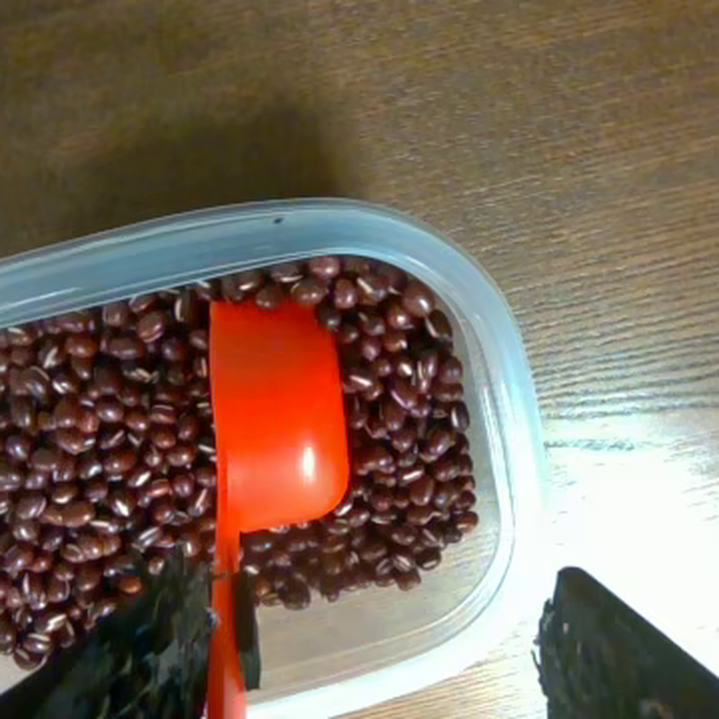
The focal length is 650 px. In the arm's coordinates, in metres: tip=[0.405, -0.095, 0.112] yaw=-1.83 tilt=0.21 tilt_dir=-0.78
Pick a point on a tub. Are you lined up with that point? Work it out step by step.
Tub: pixel (502, 380)
Spot straight below the gripper: (357, 430)
Error right in the picture ≈ 0.029 m
Error up in the picture ≈ 0.020 m
Picture right, in the arm's axes = (cos(yaw), sin(yaw)) = (cos(-1.83), sin(-1.83)) = (-0.256, -0.967)
Picture up, in the arm's axes = (-sin(yaw), cos(yaw)) = (0.967, -0.256)
Move = error right × picture right + error up × picture up = 0.029 × (-0.256, -0.967) + 0.020 × (0.967, -0.256) = (0.012, -0.033) m
Goal = tip + move = (0.405, -0.095) + (0.012, -0.033) = (0.417, -0.128) m
Length of the move = √(0.012² + (-0.033)²) = 0.035 m
Lined up (within 0.02 m)? 0.035 ≥ 0.02, so no
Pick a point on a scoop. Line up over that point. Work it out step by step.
Scoop: pixel (276, 408)
Spot straight below the gripper: (357, 430)
Error right in the picture ≈ -0.019 m
Error up in the picture ≈ 0.012 m
Picture right, in the arm's axes = (cos(yaw), sin(yaw)) = (cos(-1.83), sin(-1.83)) = (-0.256, -0.967)
Picture up, in the arm's axes = (-sin(yaw), cos(yaw)) = (0.967, -0.256)
Move = error right × picture right + error up × picture up = -0.019 × (-0.256, -0.967) + 0.012 × (0.967, -0.256) = (0.016, 0.015) m
Goal = tip + move = (0.405, -0.095) + (0.016, 0.015) = (0.421, -0.080) m
Length of the move = √(0.016² + 0.015²) = 0.022 m
Already lined up (within 0.02 m)? 0.022 ≥ 0.02, so no
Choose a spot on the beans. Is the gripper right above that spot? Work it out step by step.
Beans: pixel (32, 460)
Spot straight below the gripper: (357, 430)
Error right in the picture ≈ -0.078 m
Error up in the picture ≈ -0.004 m
Picture right, in the arm's axes = (cos(yaw), sin(yaw)) = (cos(-1.83), sin(-1.83)) = (-0.256, -0.967)
Picture up, in the arm's axes = (-sin(yaw), cos(yaw)) = (0.967, -0.256)
Move = error right × picture right + error up × picture up = -0.078 × (-0.256, -0.967) + (-0.004) × (0.967, -0.256) = (0.016, 0.076) m
Goal = tip + move = (0.405, -0.095) + (0.016, 0.076) = (0.421, -0.019) m
Length of the move = √(0.016² + 0.076²) = 0.078 m
Lined up (within 0.02 m)? 0.078 ≥ 0.02, so no
